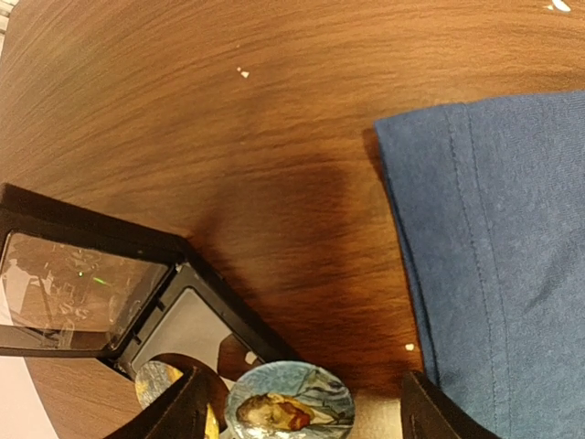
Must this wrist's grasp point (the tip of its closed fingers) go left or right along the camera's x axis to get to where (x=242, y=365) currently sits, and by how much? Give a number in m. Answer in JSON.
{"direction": "left", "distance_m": 0.021}

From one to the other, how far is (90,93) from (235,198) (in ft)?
0.34

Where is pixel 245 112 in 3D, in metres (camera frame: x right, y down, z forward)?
(-0.019, -0.040, 0.100)

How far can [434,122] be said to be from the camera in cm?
7.7

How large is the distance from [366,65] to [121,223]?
92 millimetres

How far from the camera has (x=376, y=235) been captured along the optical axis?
93 mm

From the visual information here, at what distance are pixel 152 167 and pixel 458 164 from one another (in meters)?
0.11

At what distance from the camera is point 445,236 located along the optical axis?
8.5cm

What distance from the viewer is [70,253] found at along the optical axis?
7.2 cm

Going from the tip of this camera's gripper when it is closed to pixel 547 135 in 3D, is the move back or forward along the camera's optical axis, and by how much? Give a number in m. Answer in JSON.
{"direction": "back", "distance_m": 0.021}

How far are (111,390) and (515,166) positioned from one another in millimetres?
209

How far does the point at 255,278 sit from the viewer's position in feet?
0.34

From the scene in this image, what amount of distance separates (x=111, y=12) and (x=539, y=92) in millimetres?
197

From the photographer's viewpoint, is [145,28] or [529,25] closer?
[529,25]

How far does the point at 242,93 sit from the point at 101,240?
0.219 feet

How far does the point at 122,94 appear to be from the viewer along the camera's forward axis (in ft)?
0.37

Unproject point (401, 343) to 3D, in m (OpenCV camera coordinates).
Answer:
(0.034, 0.038, 0.094)

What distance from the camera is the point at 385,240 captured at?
0.09 meters

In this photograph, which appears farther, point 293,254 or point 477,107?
point 293,254

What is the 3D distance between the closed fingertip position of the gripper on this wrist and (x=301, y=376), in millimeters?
8

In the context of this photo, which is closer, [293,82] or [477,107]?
[477,107]

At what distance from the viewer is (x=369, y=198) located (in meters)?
0.09

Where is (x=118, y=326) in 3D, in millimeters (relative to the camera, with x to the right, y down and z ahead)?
(-74, 40, 106)

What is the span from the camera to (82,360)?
0.14 metres

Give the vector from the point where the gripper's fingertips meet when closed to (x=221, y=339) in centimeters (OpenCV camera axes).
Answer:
(-2.9, -1.4, 0.8)
